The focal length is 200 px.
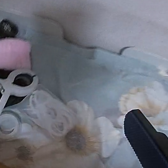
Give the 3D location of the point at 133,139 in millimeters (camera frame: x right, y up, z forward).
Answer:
(28, -31, 104)

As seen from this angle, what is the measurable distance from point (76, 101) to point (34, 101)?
0.059 metres

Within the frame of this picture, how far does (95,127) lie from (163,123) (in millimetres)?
100

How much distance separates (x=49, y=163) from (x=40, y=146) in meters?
0.028

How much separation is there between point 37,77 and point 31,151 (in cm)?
10.9

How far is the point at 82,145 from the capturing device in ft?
0.880

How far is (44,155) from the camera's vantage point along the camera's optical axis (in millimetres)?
259

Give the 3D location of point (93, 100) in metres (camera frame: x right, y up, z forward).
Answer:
(0.014, -0.023, 0.277)

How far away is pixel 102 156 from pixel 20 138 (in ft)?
0.392

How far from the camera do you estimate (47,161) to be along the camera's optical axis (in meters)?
0.257

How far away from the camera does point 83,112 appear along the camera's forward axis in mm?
275

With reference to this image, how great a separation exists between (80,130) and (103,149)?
0.144 ft

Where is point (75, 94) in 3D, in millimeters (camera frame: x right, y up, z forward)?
(-12, -15, 279)

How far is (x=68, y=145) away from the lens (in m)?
0.266

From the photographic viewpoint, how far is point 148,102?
27.3 cm

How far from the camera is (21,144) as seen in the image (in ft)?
0.854

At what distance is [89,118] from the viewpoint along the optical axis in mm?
275

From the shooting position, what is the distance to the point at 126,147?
0.919 feet
